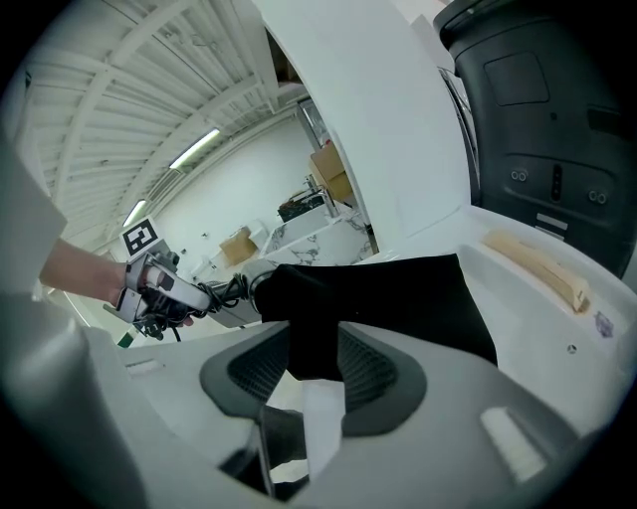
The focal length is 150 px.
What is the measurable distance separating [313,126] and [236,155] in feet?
7.903

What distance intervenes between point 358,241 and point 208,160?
408.3 cm

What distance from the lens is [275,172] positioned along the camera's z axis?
10.880 ft

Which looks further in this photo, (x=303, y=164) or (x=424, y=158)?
(x=303, y=164)

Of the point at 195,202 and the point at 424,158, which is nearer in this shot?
the point at 424,158

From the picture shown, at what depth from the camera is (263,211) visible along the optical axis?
141.07 inches

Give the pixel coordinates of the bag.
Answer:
[398,298]

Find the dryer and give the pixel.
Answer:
(418, 398)

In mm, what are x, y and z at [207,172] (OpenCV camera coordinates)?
(-2645, -1973, 3002)

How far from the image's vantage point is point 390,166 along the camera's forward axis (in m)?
0.257

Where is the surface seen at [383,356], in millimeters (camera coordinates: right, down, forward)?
(33, 50, 60)

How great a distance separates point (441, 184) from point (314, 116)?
6.900 feet

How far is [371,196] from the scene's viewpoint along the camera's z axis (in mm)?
414

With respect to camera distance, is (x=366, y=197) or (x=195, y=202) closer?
(x=366, y=197)

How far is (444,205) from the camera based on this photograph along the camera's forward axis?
0.298 m

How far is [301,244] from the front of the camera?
58.5 centimetres

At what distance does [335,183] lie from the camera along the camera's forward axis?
4.265 feet

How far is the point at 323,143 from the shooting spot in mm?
1742

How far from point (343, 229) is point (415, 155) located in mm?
361
